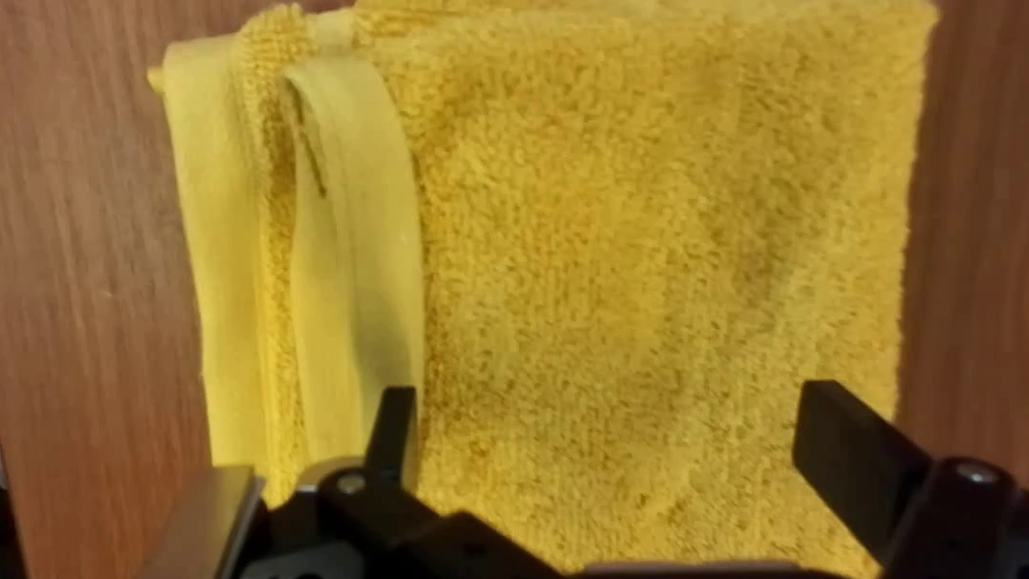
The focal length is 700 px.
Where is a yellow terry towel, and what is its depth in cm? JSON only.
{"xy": [541, 198], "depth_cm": 17.2}
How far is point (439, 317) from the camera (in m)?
0.177
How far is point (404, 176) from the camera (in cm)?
15.9
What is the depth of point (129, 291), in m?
0.188
